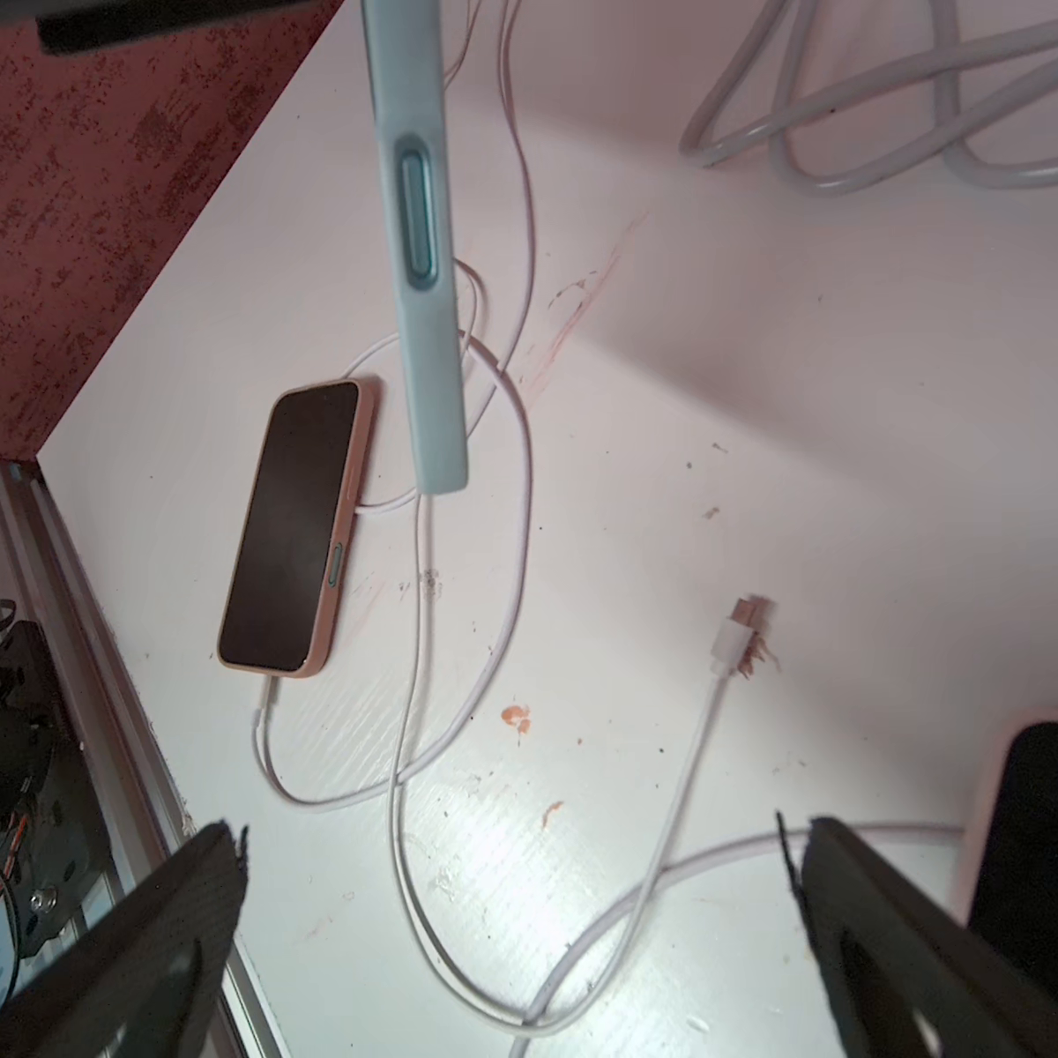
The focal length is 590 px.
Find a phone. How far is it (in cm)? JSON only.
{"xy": [289, 567], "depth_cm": 30.6}
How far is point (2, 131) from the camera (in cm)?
44.8
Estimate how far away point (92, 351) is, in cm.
55.9
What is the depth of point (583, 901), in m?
0.21
